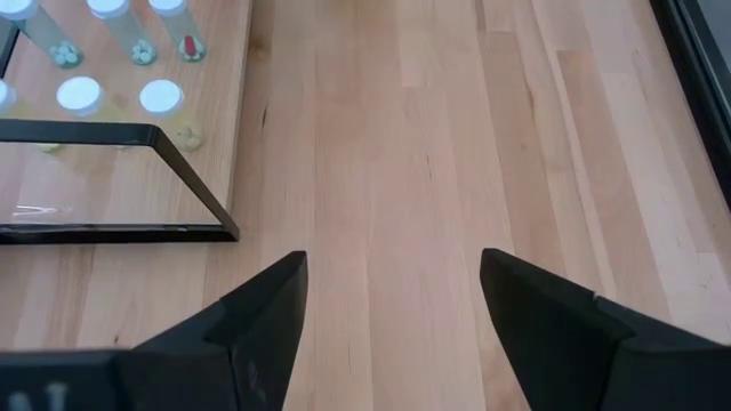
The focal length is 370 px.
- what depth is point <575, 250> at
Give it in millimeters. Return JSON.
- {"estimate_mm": 358}
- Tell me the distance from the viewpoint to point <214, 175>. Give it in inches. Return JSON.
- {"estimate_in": 12.0}
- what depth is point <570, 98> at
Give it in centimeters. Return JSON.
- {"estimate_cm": 41.7}
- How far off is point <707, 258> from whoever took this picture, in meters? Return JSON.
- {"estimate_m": 0.366}
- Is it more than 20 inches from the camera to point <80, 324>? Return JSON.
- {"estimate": false}
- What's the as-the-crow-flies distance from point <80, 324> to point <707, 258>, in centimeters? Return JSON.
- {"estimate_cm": 58.2}
